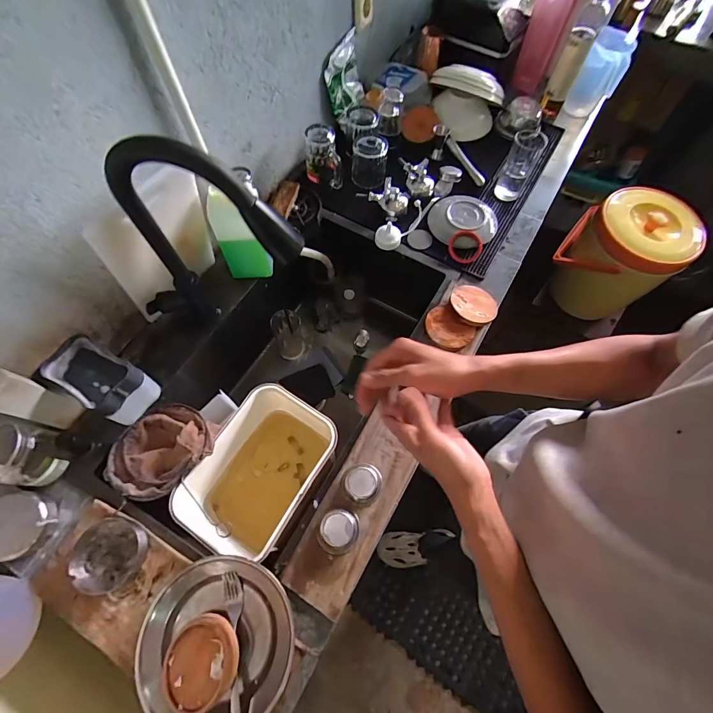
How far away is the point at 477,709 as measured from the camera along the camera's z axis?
125.8 cm

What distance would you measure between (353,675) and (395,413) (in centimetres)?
133.0

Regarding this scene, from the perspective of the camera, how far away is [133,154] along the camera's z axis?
15.75 inches

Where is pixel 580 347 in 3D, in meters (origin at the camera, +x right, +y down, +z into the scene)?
(0.293, -0.011, 0.481)

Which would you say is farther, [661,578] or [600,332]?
[600,332]

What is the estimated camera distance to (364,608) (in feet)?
4.493

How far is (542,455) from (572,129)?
1.078 m

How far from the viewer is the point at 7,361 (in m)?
0.554

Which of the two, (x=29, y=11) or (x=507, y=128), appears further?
(x=507, y=128)

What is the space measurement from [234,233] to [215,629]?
0.634 m

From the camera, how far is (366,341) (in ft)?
3.155

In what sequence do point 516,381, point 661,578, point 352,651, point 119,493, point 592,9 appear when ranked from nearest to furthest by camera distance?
point 661,578, point 516,381, point 119,493, point 592,9, point 352,651

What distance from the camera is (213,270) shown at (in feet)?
2.597

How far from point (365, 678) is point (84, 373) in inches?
54.64

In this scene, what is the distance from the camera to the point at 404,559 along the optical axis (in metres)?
1.380

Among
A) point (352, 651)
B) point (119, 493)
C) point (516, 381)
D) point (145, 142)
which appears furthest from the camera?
point (352, 651)

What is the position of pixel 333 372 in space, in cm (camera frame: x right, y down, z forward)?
(-5.9, 4.0, 93.6)

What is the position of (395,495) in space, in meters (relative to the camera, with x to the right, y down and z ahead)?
(0.066, 0.234, 0.615)

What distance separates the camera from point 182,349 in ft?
2.500

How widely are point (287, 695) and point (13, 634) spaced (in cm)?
42.0

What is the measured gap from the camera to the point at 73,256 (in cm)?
56.0

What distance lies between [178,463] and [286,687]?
1.207 feet

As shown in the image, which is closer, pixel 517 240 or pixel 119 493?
pixel 119 493
